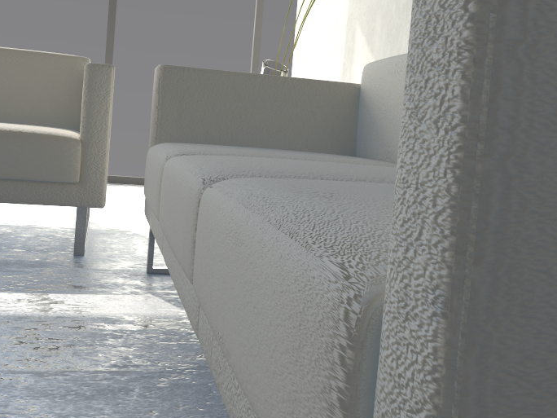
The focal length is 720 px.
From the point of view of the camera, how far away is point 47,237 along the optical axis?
8.21 ft

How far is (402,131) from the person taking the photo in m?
0.33

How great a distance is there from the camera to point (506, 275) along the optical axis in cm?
28

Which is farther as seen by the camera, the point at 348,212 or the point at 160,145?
the point at 160,145

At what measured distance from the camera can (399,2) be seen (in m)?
2.46

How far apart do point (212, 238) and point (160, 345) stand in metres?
0.72

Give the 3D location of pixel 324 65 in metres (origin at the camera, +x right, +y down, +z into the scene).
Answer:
(0.21, -0.66, 3.27)

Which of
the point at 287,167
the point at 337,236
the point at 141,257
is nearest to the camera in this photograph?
the point at 337,236

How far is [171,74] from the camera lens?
6.53ft

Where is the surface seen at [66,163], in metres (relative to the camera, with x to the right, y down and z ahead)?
(-0.64, -0.14, 2.16)

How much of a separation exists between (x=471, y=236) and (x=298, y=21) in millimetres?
3626

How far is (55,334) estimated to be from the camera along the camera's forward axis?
4.68 ft

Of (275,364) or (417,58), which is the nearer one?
(417,58)

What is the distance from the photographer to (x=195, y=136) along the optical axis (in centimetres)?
203

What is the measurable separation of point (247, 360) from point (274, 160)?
714 millimetres

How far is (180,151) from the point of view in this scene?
4.95ft

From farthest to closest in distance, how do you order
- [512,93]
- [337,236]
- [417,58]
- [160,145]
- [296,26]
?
[296,26] > [160,145] > [337,236] > [417,58] > [512,93]

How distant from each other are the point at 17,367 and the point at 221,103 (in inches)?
40.1

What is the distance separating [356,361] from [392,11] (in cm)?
231

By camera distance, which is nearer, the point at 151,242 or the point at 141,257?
the point at 151,242

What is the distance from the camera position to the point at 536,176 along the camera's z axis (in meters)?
0.28

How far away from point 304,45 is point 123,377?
8.79ft

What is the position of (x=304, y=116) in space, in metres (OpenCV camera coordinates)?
(0.07, -0.27, 2.09)
